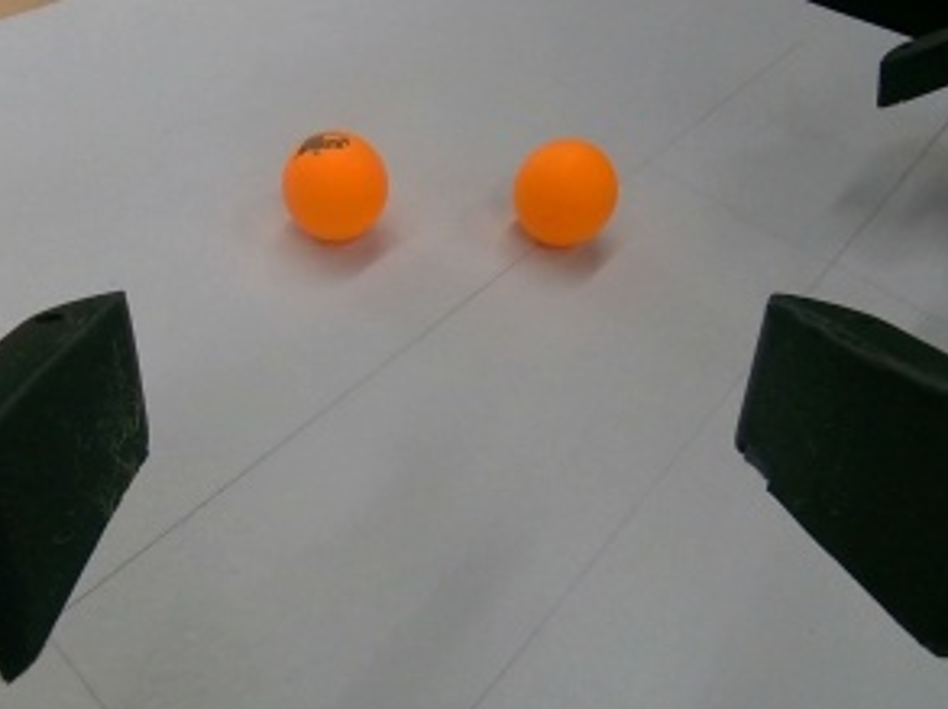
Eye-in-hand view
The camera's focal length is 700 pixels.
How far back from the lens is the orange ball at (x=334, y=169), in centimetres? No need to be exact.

25 cm

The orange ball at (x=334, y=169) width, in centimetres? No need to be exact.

4 cm

